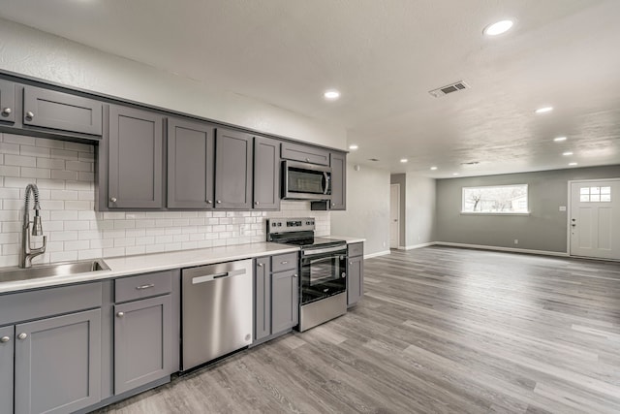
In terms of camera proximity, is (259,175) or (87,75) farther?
(259,175)

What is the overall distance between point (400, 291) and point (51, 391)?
13.9 ft

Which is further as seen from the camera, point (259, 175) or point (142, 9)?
point (259, 175)

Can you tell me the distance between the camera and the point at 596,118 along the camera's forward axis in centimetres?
360

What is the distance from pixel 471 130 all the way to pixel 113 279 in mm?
4673

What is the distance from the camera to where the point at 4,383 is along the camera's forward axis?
153 cm

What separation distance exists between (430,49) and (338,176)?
2.07m

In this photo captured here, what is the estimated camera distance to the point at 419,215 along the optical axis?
31.2 ft

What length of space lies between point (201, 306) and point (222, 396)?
0.66 meters

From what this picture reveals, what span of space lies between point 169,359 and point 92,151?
5.81 feet

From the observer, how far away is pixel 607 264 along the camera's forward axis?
689cm

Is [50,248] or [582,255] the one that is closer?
[50,248]

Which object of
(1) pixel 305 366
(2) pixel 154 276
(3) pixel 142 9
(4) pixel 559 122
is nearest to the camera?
(3) pixel 142 9

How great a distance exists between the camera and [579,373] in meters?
2.34

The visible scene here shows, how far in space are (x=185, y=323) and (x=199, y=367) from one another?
49 centimetres

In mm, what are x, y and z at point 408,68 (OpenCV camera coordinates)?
(850, -1197, 2402)

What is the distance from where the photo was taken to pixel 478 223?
30.4 ft

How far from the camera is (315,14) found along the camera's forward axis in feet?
5.70

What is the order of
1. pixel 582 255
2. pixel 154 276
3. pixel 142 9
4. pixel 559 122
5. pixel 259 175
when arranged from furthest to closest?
pixel 582 255 > pixel 559 122 > pixel 259 175 > pixel 154 276 > pixel 142 9

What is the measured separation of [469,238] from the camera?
9.48 metres

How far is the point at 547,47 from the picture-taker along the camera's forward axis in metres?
2.05

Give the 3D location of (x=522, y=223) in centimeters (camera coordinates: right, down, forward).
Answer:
(642, 50, 840)

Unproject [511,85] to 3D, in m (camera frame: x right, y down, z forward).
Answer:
(1.96, -1.18, 2.71)
